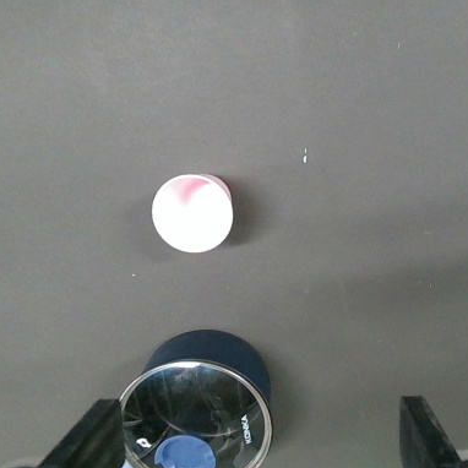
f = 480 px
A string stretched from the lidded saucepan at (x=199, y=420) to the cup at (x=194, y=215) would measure 236 mm.
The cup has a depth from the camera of 465 mm.
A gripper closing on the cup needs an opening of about 79 mm.
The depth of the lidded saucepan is 532 mm.
